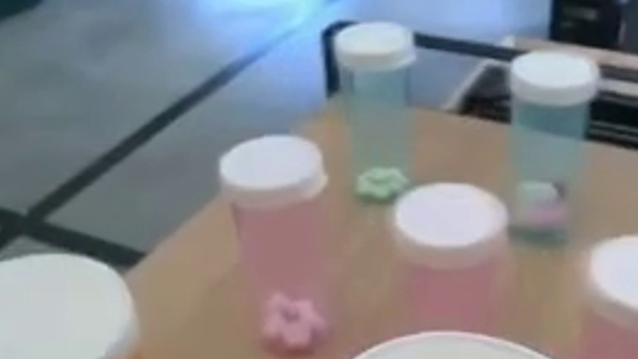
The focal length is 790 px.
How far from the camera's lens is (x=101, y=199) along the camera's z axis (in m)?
2.109

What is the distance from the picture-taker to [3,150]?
2367 millimetres

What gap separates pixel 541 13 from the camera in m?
2.904

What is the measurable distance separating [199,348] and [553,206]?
12.6 cm

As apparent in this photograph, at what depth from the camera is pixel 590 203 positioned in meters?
0.287

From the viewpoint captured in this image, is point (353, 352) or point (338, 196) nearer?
point (353, 352)

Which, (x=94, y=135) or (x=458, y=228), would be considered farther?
(x=94, y=135)

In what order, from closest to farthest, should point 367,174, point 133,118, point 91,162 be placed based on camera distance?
point 367,174
point 91,162
point 133,118

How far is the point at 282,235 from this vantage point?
0.211 meters

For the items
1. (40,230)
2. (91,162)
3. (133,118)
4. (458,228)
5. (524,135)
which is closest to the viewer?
(458,228)

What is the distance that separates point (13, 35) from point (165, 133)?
3.451 ft

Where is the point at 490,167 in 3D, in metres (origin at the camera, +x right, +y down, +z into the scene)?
(0.069, -0.005, 0.315)

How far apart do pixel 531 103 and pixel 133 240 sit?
1.777 metres

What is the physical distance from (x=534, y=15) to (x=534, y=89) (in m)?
2.797

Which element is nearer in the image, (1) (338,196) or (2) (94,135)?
(1) (338,196)

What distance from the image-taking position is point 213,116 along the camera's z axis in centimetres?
244.2

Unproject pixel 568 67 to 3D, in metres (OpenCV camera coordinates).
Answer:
(0.077, -0.034, 0.245)

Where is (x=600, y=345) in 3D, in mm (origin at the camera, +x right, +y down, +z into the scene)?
(61, 36, 165)

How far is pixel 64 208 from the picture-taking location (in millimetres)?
2079

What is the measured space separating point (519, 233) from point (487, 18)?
2.744 meters

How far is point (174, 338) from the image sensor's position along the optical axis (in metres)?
0.243

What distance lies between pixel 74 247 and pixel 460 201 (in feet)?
6.066

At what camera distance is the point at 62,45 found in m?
2.973
